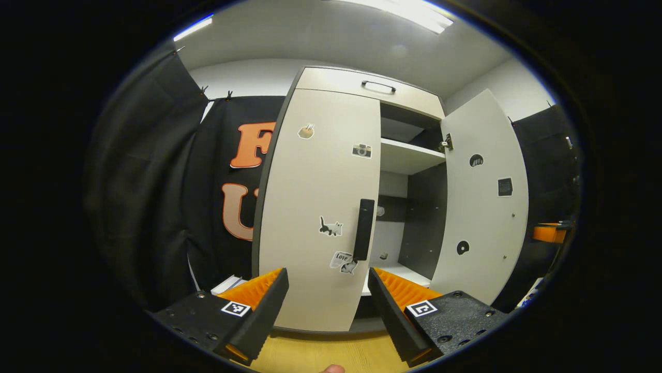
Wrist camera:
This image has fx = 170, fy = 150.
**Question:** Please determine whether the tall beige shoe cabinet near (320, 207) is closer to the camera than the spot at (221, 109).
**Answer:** Yep

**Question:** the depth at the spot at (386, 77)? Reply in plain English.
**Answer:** 0.456 m from the camera.

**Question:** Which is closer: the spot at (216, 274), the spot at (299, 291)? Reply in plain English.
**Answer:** I'd say the spot at (299, 291).

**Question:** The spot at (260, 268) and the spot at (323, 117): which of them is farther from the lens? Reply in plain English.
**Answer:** The spot at (323, 117) is deeper.

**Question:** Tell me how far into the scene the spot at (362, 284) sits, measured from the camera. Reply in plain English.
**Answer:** The depth is 0.344 m.

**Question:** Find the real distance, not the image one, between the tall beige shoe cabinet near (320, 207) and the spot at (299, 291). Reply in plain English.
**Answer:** Close to 0.250 m.

